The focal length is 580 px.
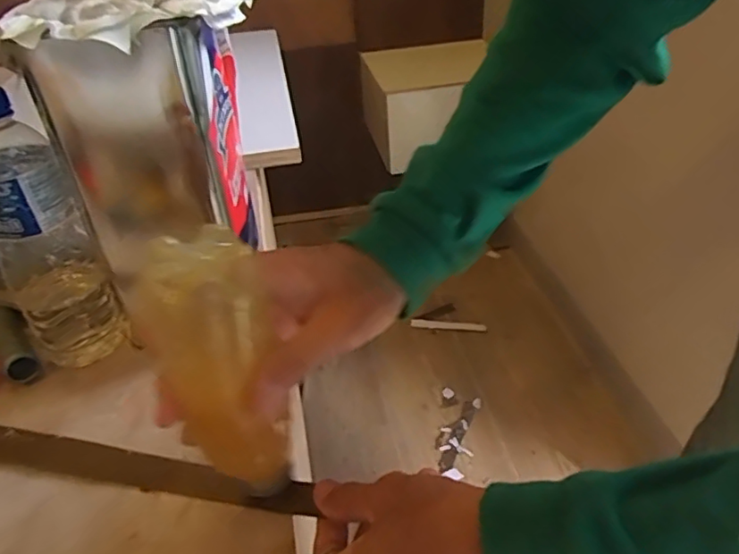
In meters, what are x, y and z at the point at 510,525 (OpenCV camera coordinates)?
(0.057, 0.100, 0.232)

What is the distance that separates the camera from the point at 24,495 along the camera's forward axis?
36.7 centimetres

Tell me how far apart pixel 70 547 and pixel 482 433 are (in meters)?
0.939

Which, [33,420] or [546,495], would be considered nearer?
[546,495]

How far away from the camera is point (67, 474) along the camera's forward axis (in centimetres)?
37.0

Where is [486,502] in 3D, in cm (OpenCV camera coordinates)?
(5.1, 9.8, 25.0)

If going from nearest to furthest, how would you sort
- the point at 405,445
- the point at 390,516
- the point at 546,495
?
1. the point at 546,495
2. the point at 390,516
3. the point at 405,445

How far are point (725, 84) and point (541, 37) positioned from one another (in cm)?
51.4

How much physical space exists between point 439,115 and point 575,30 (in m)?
1.104

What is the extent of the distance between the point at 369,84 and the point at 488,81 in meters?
1.275

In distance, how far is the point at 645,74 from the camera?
0.378m

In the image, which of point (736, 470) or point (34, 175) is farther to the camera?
point (34, 175)

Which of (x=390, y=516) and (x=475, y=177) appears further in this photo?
(x=475, y=177)

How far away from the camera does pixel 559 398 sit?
1220mm

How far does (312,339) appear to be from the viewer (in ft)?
0.952

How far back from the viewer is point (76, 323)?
456 mm

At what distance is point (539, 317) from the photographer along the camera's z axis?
51.67 inches

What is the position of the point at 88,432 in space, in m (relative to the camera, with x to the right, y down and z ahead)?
(-0.193, 0.107, 0.398)

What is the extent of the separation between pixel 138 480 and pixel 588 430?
0.959 m

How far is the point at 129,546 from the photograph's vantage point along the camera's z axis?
1.091 feet

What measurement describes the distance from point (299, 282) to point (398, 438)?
93.2 centimetres

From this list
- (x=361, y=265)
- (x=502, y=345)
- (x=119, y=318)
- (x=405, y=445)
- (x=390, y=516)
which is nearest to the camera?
(x=390, y=516)

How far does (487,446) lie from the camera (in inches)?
44.82
